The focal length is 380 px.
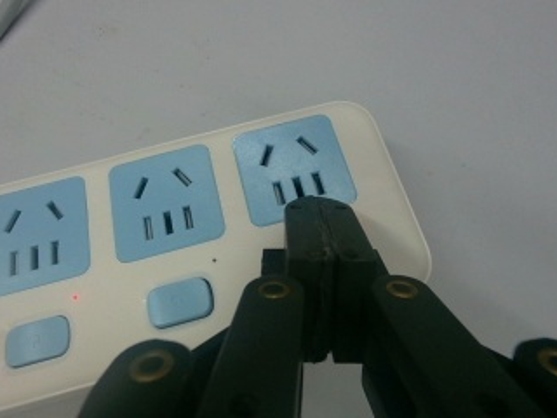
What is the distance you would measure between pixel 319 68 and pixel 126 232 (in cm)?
11.2

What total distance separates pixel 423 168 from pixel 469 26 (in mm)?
81

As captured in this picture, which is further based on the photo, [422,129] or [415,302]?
[422,129]

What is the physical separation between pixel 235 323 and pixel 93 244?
0.074 meters

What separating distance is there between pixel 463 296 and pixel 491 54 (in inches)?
4.41

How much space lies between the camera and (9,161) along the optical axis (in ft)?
0.542

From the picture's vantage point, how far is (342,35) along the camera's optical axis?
7.06 inches

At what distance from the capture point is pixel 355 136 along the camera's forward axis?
125 millimetres

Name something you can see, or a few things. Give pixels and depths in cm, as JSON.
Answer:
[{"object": "end socket", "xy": [293, 166], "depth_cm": 12.2}]

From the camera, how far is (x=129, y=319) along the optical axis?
10.8cm

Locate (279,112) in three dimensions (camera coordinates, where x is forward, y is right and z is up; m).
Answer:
(0.165, 0.000, 0.042)

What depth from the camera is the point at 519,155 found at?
150mm

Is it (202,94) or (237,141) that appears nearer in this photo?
(237,141)

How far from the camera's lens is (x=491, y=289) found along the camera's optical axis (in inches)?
5.18

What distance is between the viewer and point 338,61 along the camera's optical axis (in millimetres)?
174

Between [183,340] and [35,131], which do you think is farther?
[35,131]

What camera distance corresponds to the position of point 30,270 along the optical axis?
4.51 inches

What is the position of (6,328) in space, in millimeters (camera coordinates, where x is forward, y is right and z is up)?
(109, -79, -34)
